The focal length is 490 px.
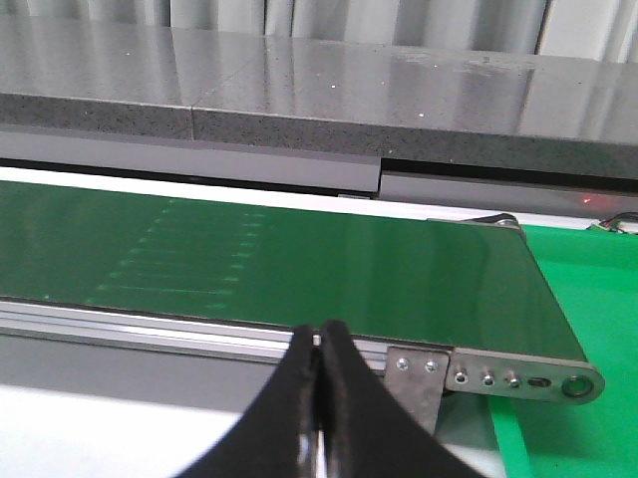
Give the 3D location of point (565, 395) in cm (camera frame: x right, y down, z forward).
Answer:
(13.6, 9.2, 27.0)

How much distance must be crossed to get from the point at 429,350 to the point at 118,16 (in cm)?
108.9

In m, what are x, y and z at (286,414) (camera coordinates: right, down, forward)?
(-0.004, 0.029, 0.076)

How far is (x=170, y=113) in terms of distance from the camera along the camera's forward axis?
56.0 centimetres

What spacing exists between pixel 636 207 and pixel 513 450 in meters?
0.435

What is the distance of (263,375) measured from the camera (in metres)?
0.340

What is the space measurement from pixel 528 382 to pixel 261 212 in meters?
0.229

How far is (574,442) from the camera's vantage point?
0.993ft

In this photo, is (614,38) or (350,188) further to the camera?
(614,38)

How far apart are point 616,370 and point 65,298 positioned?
37.9 centimetres

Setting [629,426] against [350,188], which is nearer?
[629,426]

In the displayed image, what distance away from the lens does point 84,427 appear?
11.69 inches

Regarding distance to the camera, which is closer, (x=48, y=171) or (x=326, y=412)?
(x=326, y=412)

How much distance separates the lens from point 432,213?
575 millimetres

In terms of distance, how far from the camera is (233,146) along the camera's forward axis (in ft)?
1.909

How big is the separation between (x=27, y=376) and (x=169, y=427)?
10.9 cm

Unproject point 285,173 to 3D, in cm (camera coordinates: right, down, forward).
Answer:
(-3.7, -6.5, 59.5)

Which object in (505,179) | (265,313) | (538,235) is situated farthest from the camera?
(505,179)

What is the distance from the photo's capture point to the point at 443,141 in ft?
1.798

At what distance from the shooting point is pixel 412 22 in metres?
1.061

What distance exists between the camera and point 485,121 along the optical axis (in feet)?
1.901

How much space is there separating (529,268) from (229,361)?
222mm

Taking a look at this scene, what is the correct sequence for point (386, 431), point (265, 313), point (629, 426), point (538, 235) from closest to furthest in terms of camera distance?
1. point (386, 431)
2. point (265, 313)
3. point (629, 426)
4. point (538, 235)
